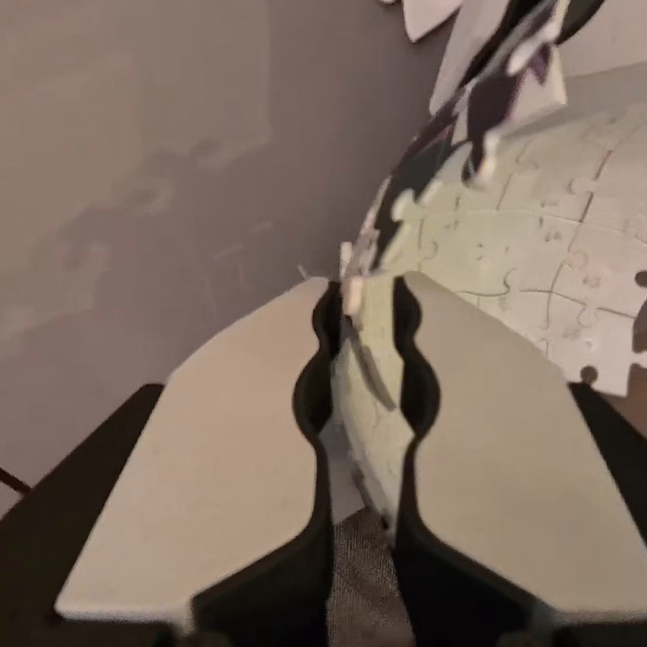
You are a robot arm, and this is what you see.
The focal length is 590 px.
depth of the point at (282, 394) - 0.092 m
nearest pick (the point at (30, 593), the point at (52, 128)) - The point at (30, 593)
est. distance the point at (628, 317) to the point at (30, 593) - 0.168 m
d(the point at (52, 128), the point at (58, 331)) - 0.060 m
